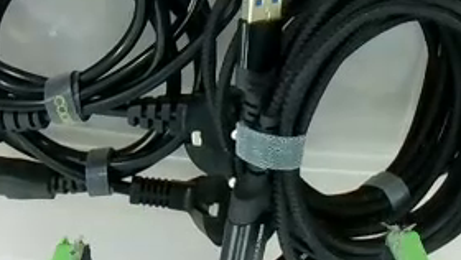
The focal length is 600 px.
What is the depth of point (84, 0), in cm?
25.4
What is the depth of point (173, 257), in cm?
33.0
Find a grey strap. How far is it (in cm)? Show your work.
Position in the image: (275, 152)
Endpoints: (235, 143), (301, 155)
Span in the image = √((301 - 235)² + (155 - 143)²) = 67 px
Real span ≈ 2.2 cm
Depth = focal length · real span / span in the image = 600 · 2.2 / 67 = 19.7 cm
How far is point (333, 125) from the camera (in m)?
0.29
